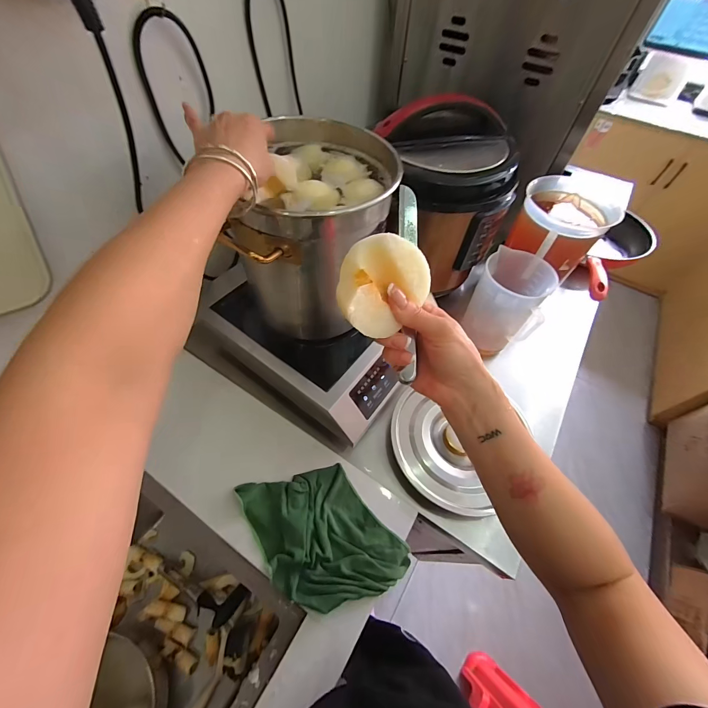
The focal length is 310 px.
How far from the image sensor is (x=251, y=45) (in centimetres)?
52.4

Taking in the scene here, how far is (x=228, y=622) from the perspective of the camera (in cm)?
56.3

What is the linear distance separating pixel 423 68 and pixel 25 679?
1459 millimetres

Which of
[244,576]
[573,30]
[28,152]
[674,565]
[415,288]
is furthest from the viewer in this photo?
[674,565]

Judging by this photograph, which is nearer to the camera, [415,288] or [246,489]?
[415,288]

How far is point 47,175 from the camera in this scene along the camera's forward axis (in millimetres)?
388

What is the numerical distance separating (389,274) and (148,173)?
0.468 meters

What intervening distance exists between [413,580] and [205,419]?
3.159ft

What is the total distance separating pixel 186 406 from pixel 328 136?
52.3 centimetres

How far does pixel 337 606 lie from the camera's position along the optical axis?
441 millimetres

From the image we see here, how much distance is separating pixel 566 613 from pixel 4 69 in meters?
0.770

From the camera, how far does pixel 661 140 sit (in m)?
1.374

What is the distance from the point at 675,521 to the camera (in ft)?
3.732

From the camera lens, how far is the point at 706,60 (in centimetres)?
130.1

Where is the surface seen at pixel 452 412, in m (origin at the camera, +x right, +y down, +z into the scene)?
(0.089, 0.052, 0.280)

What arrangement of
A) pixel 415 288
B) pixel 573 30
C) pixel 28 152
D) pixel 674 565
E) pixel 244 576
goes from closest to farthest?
pixel 415 288 → pixel 28 152 → pixel 244 576 → pixel 573 30 → pixel 674 565

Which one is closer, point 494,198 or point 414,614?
point 494,198

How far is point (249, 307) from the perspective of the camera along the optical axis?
2.195 ft

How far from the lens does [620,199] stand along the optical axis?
3.649 feet

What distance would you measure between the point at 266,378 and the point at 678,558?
61.59 inches

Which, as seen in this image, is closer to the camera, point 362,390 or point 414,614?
point 362,390

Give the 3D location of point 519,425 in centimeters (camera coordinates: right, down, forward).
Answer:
(14.5, 6.3, 27.3)

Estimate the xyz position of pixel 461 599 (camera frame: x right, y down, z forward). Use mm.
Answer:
(377, 863, 1095)
